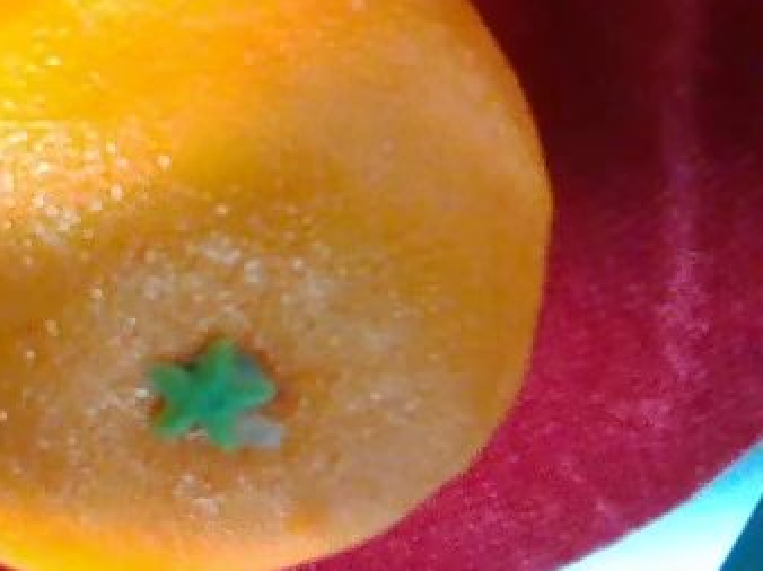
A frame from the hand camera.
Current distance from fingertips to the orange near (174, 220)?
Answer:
~0.032m
